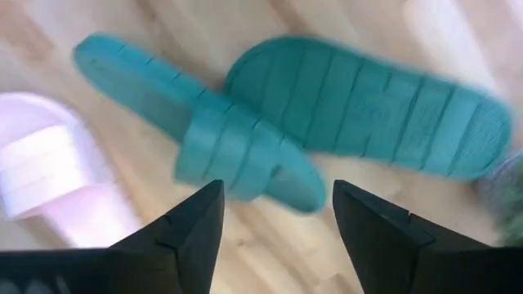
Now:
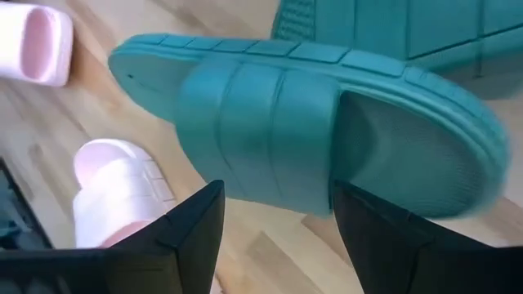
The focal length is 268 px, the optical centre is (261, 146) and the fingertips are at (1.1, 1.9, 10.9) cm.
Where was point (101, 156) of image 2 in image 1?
[26, 115]
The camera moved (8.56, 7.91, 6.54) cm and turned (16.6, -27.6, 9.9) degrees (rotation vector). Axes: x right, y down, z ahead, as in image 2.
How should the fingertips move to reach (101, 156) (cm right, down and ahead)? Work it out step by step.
Match in image 1: (26, 115)
Lens distortion: small
Corrected for the turn = (26, 115) rotated by (-16.6, 27.6, -9.9) degrees = (198, 215)
Shift in x = 198 - 101 = 97 px
Pixels from centre = 198 - 261 = -63 px
Depth = (focal length × move right - pixels from centre × move ahead) / shift = (268 × 8.56 - (-63) × 6.54) / 97 = (2294.08 - (-412.02)) / 97 = 2706.1 / 97 = 27.9 cm
Right of the camera = (x - centre x) × depth / focal length = (101 - 261) × 27.9 / 268 = -16.7 cm
Down from the camera = (y - centre y) × depth / focal length = (156 - 146) × 27.9 / 268 = 1.0 cm
Offset = (right, down, depth) - fingertips = (-16.7, 1.0, 27.9) - (1.1, 1.9, 10.9) = (-17.8, -0.9, 17.0) cm
Between the fingers? no
